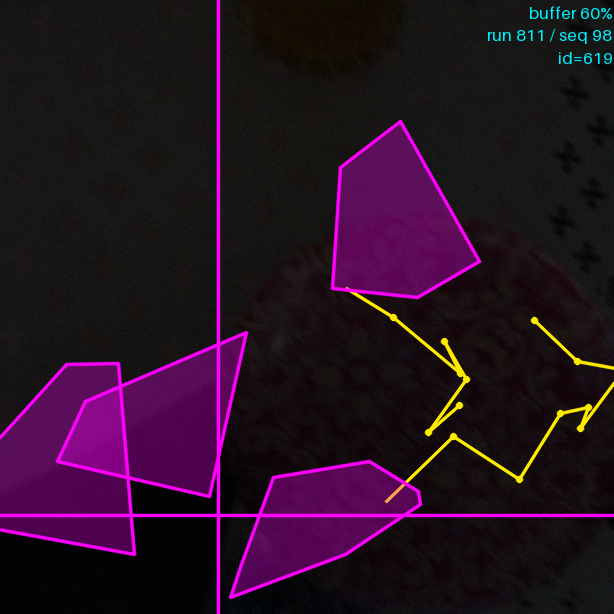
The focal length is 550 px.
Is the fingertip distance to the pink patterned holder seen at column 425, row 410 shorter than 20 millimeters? No
